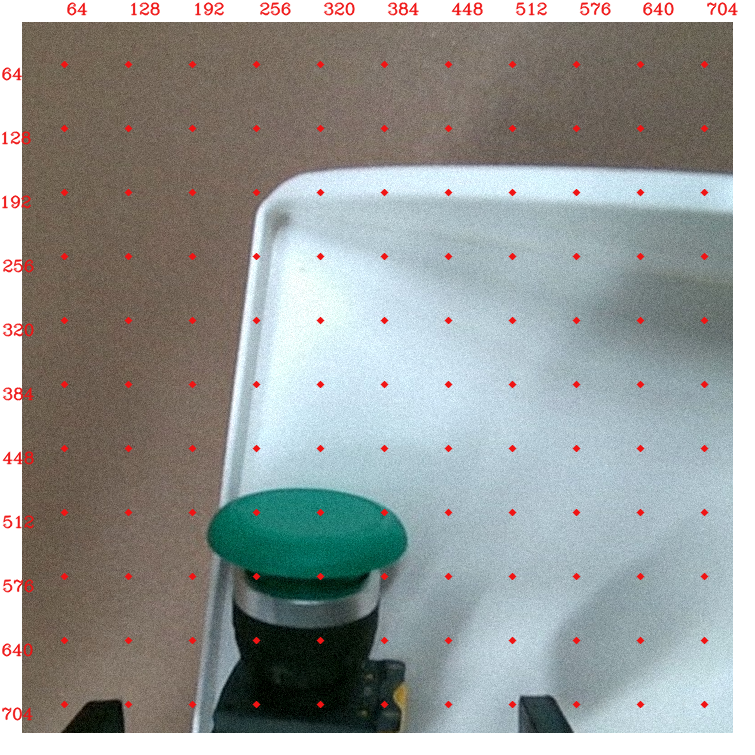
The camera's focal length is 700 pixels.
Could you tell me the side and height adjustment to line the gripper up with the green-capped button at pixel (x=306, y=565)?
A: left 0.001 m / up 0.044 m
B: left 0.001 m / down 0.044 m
A

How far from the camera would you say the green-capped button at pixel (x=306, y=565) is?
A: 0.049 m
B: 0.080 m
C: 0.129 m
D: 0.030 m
C

